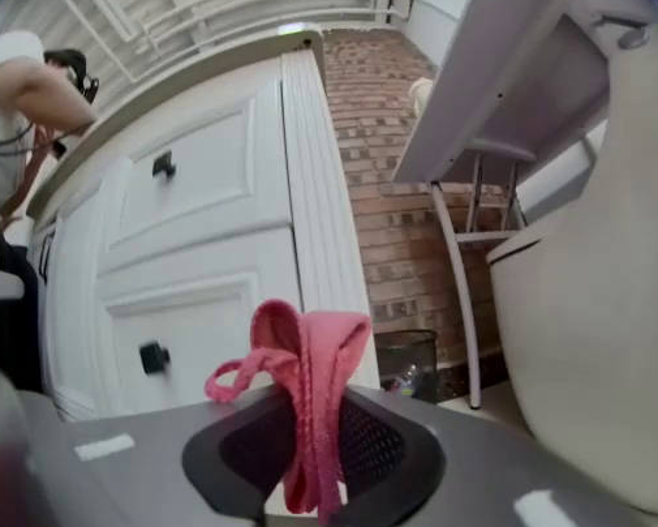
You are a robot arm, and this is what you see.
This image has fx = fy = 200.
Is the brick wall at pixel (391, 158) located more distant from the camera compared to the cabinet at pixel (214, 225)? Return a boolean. true
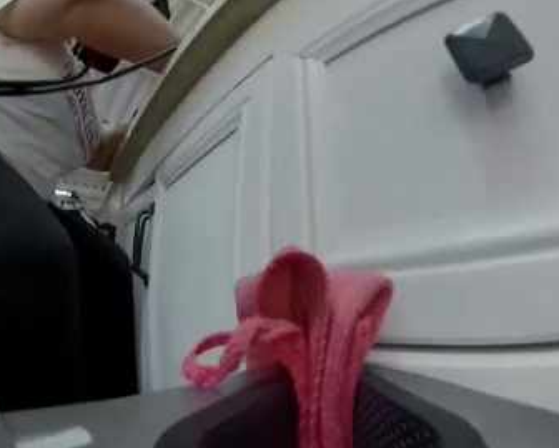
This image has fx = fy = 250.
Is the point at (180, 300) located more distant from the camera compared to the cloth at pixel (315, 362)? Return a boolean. true
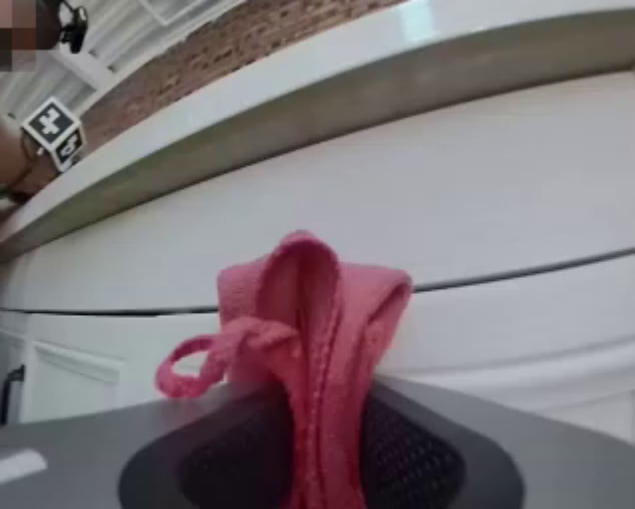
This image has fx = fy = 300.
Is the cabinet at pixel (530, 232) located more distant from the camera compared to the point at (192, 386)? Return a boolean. true
